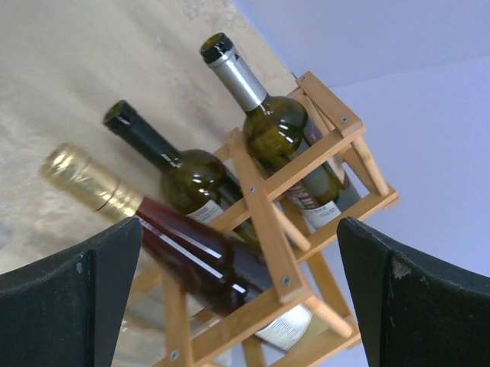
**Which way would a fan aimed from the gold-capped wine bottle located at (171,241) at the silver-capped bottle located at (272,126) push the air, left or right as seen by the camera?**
Right

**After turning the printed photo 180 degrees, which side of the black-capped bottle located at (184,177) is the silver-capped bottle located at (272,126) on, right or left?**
Left

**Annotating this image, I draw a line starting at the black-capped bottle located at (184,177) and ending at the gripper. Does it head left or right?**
Right

